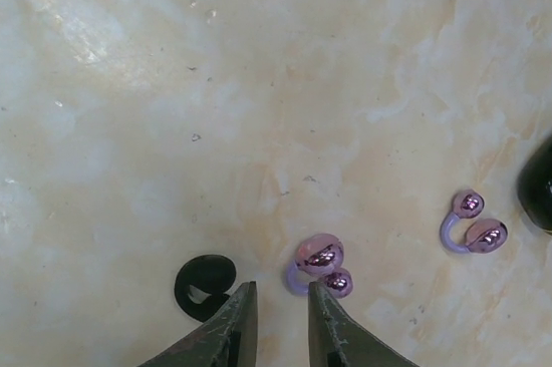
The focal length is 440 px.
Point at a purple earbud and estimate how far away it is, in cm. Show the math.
Position in the image: (319, 256)
Opposite edges: (288, 266), (340, 266)
Span in pixels = 340 − 288 = 52 px
Real span ≈ 2.1 cm
Depth = focal length × real span / span in pixels = 440 × 2.1 / 52 = 17.8 cm
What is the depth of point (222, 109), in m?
0.153
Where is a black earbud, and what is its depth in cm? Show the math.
Position in the image: (207, 274)
Opposite edges: (181, 309), (227, 258)
Span in pixels = √((227 − 181)² + (309 − 258)²) = 69 px
Real span ≈ 2.5 cm
Depth = focal length × real span / span in pixels = 440 × 2.5 / 69 = 15.9 cm
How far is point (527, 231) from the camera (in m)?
0.219
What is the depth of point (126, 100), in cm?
14.1
